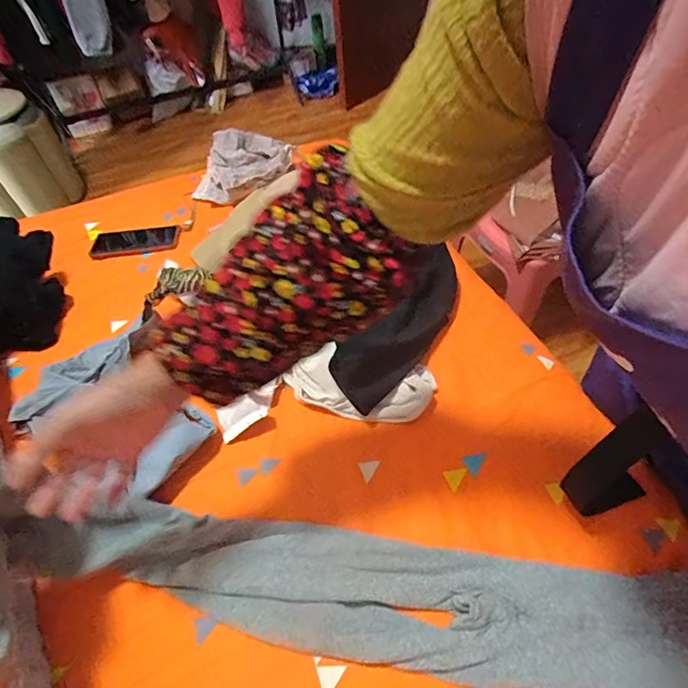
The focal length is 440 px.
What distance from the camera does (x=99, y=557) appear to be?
459mm

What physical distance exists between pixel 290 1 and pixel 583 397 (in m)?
2.179

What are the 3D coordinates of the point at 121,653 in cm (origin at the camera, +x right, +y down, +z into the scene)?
(-22.3, 31.0, 44.4)

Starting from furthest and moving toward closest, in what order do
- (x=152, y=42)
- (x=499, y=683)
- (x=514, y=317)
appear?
(x=152, y=42)
(x=514, y=317)
(x=499, y=683)

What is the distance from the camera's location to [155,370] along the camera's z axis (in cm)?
34.2

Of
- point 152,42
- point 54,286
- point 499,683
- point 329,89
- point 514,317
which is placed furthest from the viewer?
point 329,89

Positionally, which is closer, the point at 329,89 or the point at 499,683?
the point at 499,683

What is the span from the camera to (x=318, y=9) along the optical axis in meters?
2.192

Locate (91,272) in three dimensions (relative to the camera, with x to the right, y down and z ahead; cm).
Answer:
(-44.6, -12.7, 78.0)

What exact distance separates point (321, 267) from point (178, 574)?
1.227ft

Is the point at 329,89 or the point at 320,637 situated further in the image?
the point at 329,89

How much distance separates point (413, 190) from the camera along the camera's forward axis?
10.35 inches

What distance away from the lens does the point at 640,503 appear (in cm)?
51.4

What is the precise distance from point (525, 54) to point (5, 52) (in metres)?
1.920

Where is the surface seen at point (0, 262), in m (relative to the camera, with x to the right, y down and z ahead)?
(-0.549, -0.131, 0.709)

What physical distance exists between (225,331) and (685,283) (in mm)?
276

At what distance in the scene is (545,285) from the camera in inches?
41.81

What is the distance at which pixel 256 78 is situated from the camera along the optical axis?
7.038 ft

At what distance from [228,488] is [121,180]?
1.748m

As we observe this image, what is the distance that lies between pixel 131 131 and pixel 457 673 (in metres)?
2.239

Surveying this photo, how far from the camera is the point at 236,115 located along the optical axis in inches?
88.28

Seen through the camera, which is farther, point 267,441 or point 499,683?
point 267,441

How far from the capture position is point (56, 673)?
0.448 metres
